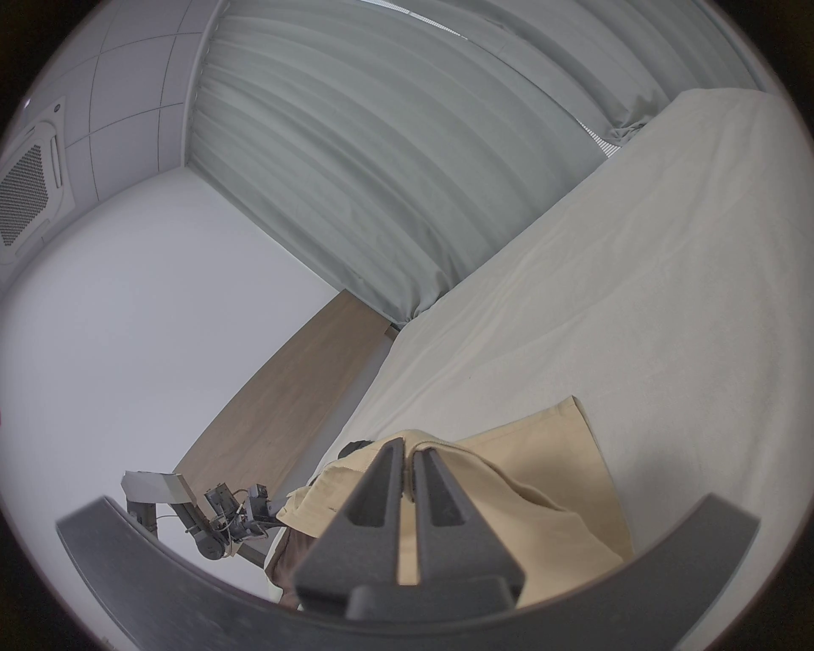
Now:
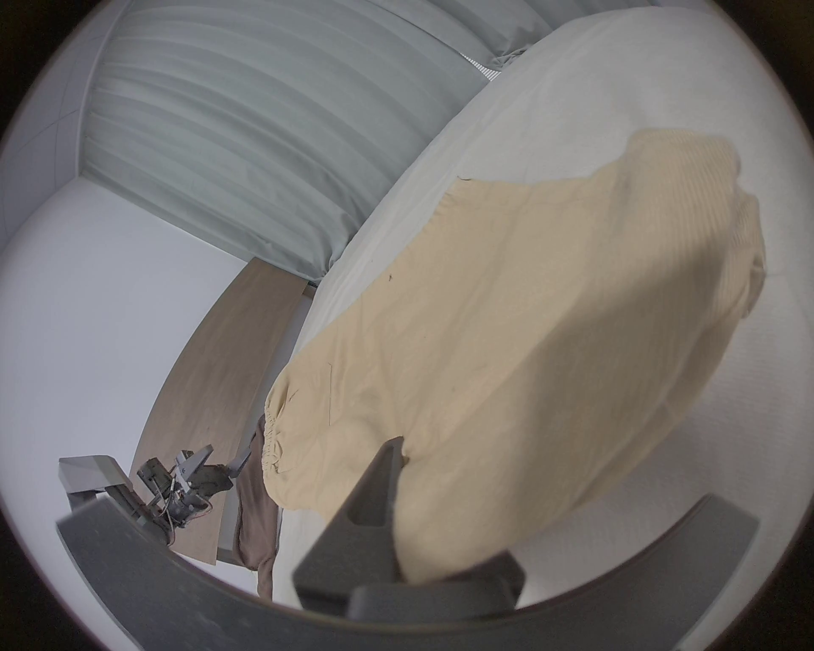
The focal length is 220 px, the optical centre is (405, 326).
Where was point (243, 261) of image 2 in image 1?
[334, 290]
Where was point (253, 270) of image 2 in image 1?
[342, 302]
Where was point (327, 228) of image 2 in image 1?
[420, 280]
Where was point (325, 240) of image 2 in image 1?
[415, 290]
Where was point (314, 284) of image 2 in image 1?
[397, 327]
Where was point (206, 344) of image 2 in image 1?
[286, 366]
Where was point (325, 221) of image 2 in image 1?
[420, 274]
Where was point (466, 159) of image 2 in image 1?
[594, 321]
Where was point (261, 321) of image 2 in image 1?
[340, 354]
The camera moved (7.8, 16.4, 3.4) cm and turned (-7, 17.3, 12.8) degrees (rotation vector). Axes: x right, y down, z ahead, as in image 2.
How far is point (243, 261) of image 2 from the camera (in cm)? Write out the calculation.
Match in image 1: (334, 290)
Lens distortion: too large to triangulate
Depth by eye: about 116.3 cm
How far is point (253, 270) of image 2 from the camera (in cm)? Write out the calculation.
Match in image 1: (342, 302)
Lens distortion: too large to triangulate
Depth by eye: about 112.1 cm
